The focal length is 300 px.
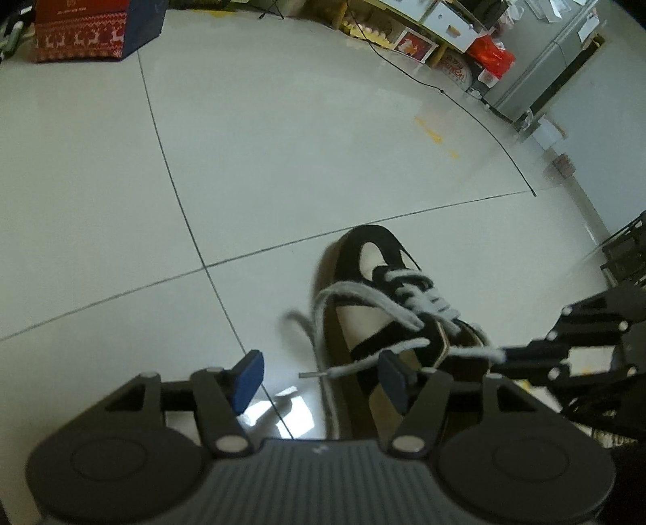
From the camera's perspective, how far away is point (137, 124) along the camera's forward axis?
0.277 meters

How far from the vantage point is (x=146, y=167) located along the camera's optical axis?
0.840 ft

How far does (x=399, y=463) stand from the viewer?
2.02 inches

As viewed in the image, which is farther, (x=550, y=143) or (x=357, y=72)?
(x=550, y=143)

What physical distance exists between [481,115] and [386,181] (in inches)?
50.92

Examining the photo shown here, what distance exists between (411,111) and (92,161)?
71.6cm

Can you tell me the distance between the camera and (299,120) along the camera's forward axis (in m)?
0.406

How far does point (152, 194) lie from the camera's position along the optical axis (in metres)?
0.245

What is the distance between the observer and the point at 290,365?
0.750 ft

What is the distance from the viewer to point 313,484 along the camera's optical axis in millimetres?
46

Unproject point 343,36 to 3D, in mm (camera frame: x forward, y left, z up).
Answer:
(898, -96, 984)

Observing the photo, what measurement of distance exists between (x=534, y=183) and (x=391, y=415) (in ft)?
4.378

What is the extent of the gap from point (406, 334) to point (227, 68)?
524 millimetres

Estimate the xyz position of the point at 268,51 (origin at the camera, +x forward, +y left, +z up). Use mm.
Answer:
(521, 115, 520)

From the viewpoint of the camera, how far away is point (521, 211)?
27.16 inches

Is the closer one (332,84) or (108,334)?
(108,334)

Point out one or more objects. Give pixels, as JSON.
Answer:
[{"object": "dark crate", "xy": [626, 250]}, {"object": "thin black cable", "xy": [484, 129]}, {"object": "metal cabinet", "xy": [545, 68]}]
